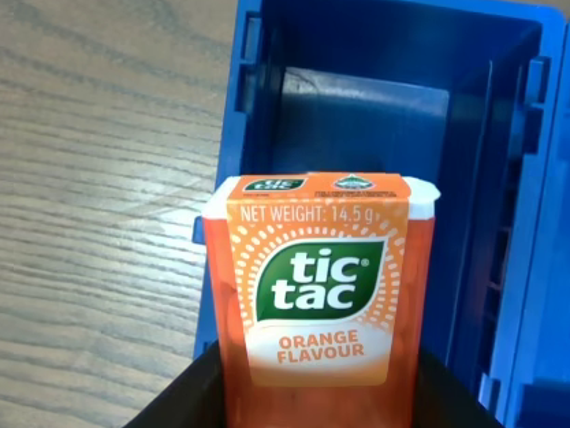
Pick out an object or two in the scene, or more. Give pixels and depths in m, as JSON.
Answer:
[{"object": "blue tray", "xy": [525, 207], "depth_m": 0.128}, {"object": "orange candy box", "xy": [327, 282], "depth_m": 0.072}]

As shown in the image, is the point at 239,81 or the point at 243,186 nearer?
the point at 243,186

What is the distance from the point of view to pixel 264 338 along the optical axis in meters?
0.076

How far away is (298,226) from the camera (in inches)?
2.78

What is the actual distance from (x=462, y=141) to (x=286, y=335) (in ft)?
0.450

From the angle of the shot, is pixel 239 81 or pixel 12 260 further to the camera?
pixel 12 260

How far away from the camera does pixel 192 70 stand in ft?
0.703

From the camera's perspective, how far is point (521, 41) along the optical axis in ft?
0.448

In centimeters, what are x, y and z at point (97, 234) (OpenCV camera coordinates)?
(-9.0, 1.0, 22.0)

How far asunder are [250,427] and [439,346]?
11.9 centimetres

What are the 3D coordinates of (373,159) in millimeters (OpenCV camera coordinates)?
(42, -26, 205)

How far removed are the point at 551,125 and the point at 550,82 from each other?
0.49 inches

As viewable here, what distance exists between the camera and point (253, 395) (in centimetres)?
7.8

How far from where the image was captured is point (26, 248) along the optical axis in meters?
0.221

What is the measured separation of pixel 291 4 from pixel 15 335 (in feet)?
0.661

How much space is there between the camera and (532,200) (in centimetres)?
12.8

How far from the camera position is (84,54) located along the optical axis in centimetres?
21.6
